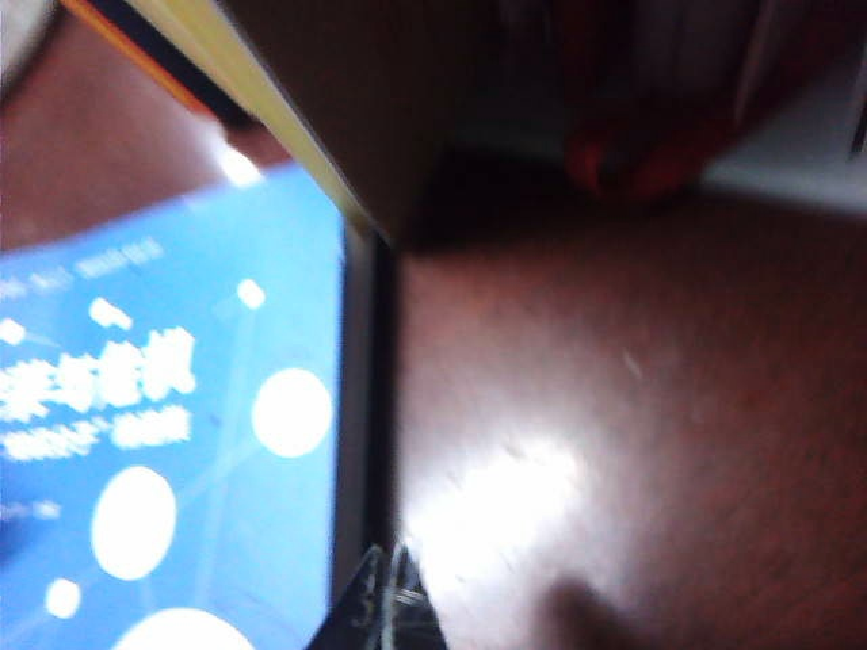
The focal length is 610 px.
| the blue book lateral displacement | 2.9 inches left |
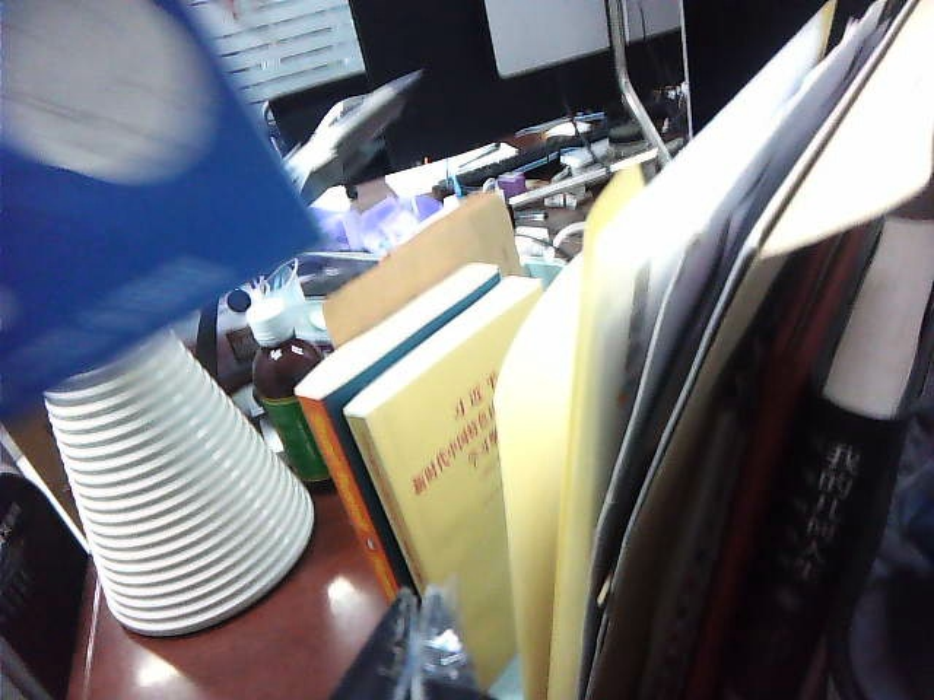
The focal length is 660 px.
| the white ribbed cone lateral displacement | 7.6 inches left |
